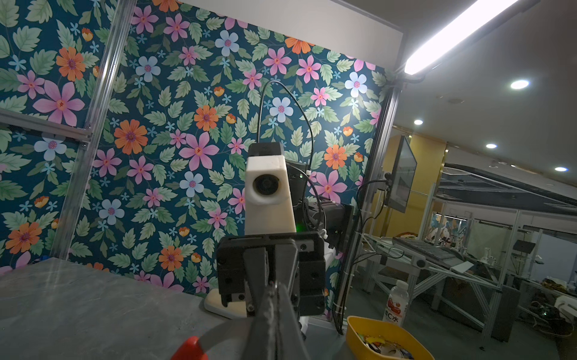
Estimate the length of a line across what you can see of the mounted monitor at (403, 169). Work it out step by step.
True span ≈ 20.1 cm
Edge pixels: (394, 208), (409, 146)
Span in pixels = √((409 - 394)² + (208 - 146)²) = 64 px
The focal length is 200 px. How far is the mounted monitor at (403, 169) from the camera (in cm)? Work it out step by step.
Distance = focal length · true span / span in pixels = 200 · 20.1 / 64 = 62.8 cm
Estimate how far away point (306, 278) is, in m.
0.192
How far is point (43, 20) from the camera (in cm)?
50.8
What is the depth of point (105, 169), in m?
0.729
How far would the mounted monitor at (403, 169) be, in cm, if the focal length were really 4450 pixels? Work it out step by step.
Distance = focal length · true span / span in pixels = 4450 · 20.1 / 64 = 1397.6 cm
